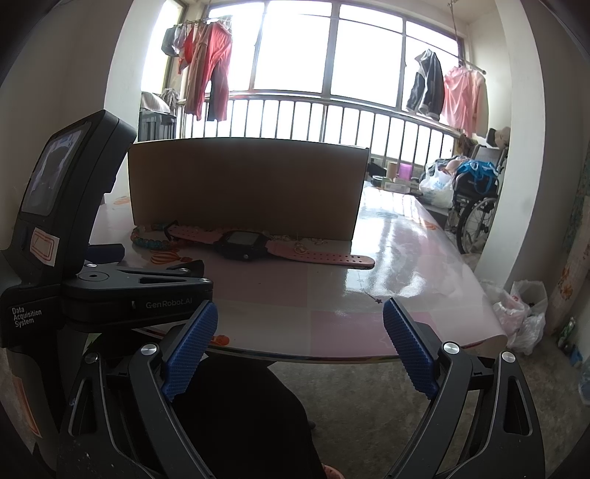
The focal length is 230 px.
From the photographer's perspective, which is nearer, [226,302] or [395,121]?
[226,302]

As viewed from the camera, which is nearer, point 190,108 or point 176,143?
point 176,143

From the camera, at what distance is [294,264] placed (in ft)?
0.535

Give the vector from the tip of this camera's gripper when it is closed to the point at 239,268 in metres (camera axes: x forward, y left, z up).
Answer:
(0.022, 0.045, 0.019)

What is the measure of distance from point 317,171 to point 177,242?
13.0cm

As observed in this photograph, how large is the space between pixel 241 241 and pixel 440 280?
0.526 ft

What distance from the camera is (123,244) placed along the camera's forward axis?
15.9cm

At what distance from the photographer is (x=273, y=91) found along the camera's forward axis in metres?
1.547

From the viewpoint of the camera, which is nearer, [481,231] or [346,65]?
[481,231]

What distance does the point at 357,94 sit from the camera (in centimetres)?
152.4

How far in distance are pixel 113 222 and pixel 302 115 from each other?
1.765m

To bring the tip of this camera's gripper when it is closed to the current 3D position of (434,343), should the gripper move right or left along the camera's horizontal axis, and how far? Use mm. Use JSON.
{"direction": "right", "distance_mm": 50}

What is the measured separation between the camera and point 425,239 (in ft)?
0.732

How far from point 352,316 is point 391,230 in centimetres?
15.0

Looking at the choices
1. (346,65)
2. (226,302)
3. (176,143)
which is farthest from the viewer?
(346,65)

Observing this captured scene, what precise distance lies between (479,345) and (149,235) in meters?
0.275

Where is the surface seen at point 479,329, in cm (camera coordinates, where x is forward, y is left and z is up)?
(10.5, -11.7, -5.7)

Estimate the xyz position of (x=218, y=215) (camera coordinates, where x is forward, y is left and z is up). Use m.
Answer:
(0.192, 0.075, 0.024)

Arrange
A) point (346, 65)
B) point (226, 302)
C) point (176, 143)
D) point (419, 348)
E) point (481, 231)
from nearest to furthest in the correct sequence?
point (419, 348)
point (226, 302)
point (176, 143)
point (481, 231)
point (346, 65)

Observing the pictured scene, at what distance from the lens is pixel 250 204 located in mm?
190

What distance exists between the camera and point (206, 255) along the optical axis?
0.161m

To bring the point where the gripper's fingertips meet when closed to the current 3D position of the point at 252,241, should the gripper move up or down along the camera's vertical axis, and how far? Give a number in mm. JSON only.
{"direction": "up", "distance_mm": 37}

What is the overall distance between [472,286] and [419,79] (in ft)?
5.778

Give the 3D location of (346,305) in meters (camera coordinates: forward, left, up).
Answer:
(0.126, -0.026, -0.037)

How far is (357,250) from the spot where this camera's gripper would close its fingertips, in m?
0.084

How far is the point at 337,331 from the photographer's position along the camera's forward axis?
0.108 metres

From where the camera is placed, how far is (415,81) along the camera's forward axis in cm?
121.6
